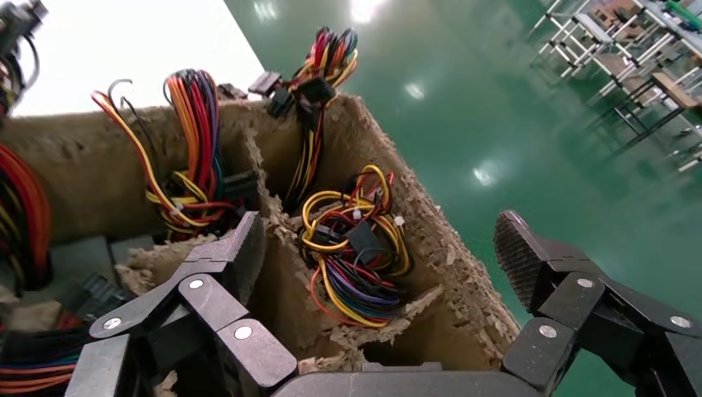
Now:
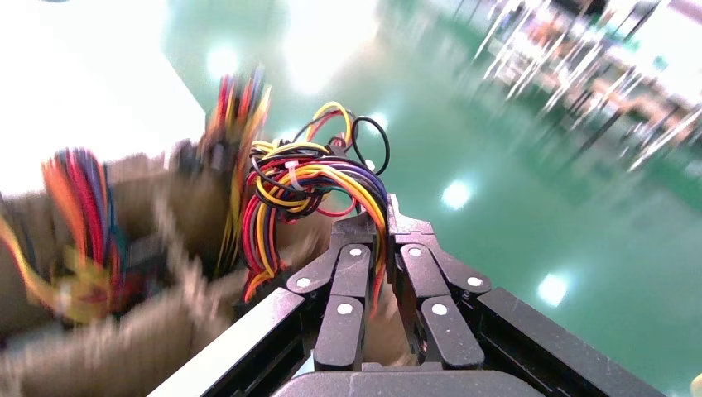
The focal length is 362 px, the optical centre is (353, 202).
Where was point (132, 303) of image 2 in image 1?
[223, 219]
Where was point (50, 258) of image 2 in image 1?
[163, 168]
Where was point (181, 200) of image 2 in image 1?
[266, 134]
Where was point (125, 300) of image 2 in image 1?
[218, 216]
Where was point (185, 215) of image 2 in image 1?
[266, 149]
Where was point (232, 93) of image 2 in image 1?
[332, 38]
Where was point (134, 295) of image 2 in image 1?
[225, 213]
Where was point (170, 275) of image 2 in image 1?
[259, 203]
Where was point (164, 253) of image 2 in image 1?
[254, 180]
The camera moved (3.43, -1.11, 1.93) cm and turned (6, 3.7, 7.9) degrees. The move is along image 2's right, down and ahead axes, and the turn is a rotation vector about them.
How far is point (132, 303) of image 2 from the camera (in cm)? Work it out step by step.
Match in image 1: (223, 219)
Lens distortion: small
With the camera's turn undone = (223, 219) rotated by (-6, -3.7, -7.9) degrees = (200, 278)
Shift in x = 200 − 132 = 68 px
Pixels from centre = 200 − 353 = -153 px
Depth = (focal length × move right − pixels from centre × move ahead) ÷ shift = (362 × 3.43 − (-153) × 1.93) ÷ 68 = (1241.66 − (-295.29)) ÷ 68 = 1536.95 ÷ 68 = 22.6 cm
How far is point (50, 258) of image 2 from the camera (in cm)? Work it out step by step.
Match in image 1: (163, 168)
Lens distortion: small
With the camera's turn undone = (163, 168) rotated by (-6, -3.7, -7.9) degrees = (132, 234)
Shift in x = 132 − 50 = 82 px
Pixels from centre = 132 − 353 = -221 px
Depth = (focal length × move right − pixels from centre × move ahead) ÷ shift = (362 × 3.43 − (-221) × 1.93) ÷ 82 = (1241.66 − (-426.53)) ÷ 82 = 1668.19 ÷ 82 = 20.3 cm
